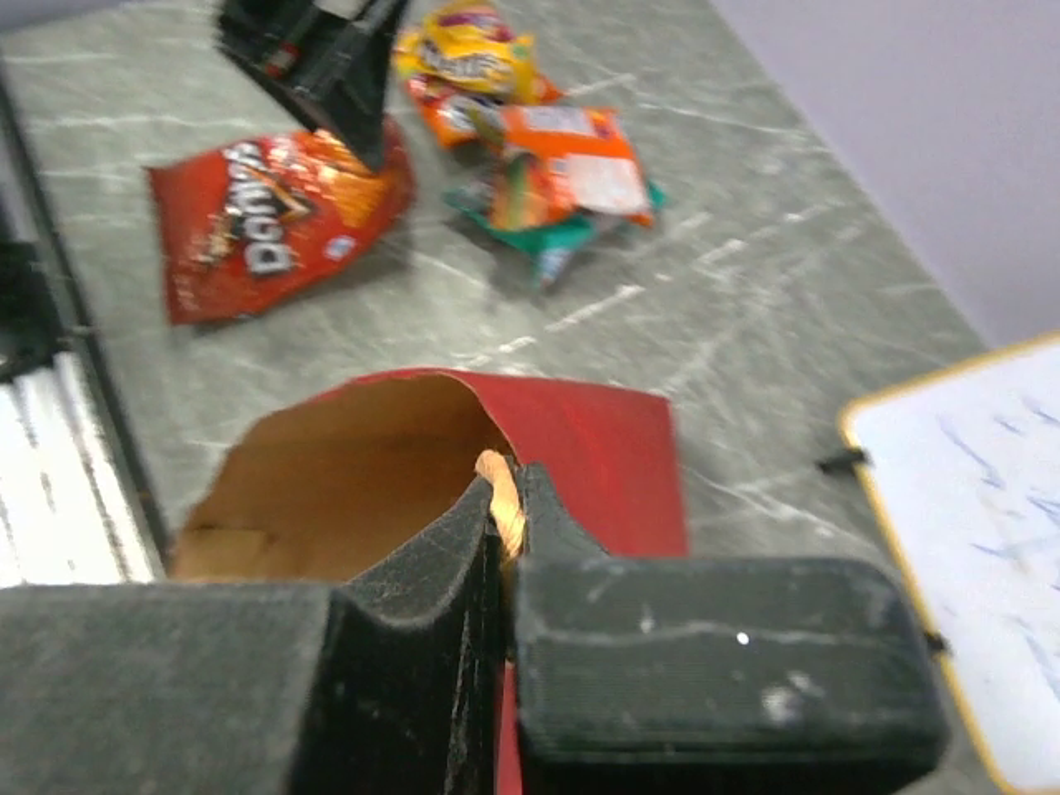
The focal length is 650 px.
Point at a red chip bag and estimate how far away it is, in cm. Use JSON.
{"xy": [262, 216], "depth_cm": 54.9}
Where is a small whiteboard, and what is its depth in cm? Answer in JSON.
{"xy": [958, 443], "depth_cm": 49.3}
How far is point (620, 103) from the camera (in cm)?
66.6
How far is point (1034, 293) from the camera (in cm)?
56.0
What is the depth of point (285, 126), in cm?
60.9
